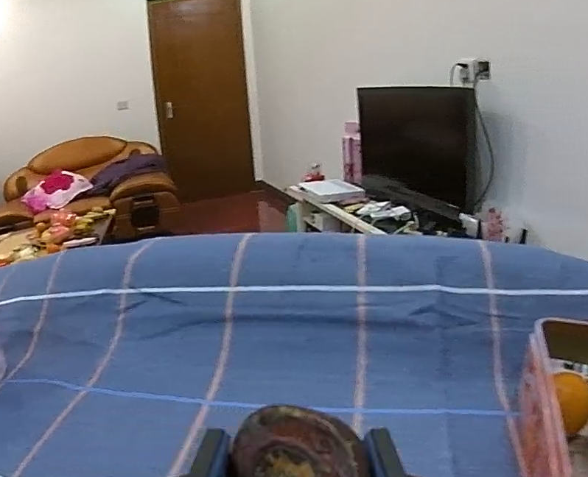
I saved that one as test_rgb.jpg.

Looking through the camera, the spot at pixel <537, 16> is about 1.19 m away.
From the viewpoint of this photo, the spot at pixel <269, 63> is 3.84 m away.
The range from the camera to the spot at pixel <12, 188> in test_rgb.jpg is 3.30 m.
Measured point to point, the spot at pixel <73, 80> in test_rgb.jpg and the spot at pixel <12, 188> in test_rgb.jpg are 1.16 m apart.
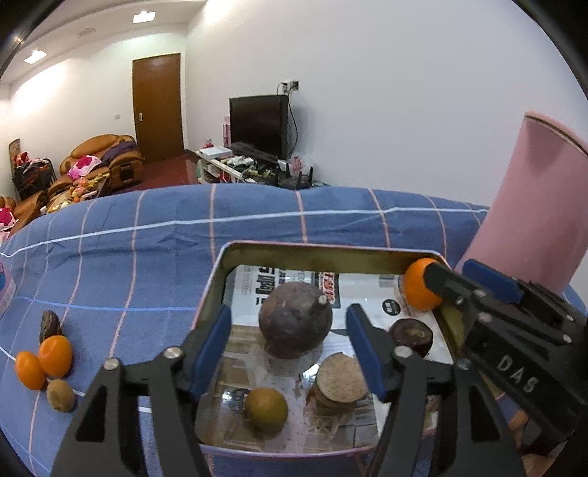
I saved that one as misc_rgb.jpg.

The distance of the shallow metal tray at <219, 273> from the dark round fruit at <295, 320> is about 0.07 m.
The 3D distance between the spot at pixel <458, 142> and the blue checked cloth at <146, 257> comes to 1.06 m.
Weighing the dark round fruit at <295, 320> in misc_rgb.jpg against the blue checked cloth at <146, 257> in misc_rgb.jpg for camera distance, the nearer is the dark round fruit.
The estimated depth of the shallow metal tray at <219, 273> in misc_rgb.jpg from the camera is 0.17 m.
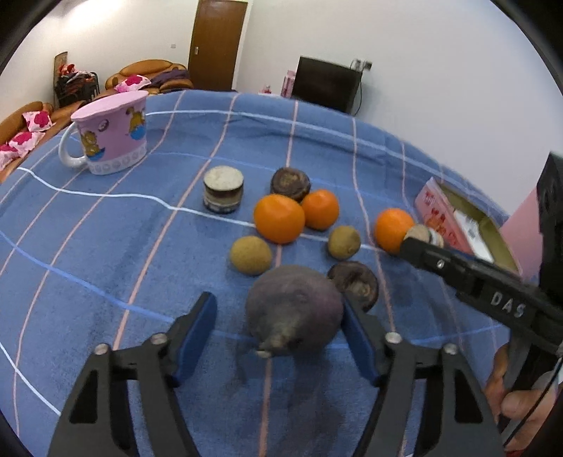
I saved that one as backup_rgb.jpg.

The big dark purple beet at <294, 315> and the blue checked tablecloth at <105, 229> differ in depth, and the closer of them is the big dark purple beet.
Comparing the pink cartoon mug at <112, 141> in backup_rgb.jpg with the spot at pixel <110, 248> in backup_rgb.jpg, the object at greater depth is the pink cartoon mug at <112, 141> in backup_rgb.jpg.
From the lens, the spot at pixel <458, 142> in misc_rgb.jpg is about 0.65 m away.
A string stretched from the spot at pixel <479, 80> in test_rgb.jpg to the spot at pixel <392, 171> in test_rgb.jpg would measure 0.57 m.
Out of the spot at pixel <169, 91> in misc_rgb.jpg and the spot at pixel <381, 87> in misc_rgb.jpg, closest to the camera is the spot at pixel <381, 87> in misc_rgb.jpg.
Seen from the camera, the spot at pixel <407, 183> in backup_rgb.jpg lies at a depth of 0.28 m.
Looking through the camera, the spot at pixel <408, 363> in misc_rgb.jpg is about 0.06 m away.
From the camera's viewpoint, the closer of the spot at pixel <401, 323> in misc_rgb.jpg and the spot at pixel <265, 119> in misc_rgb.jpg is the spot at pixel <401, 323> in misc_rgb.jpg.
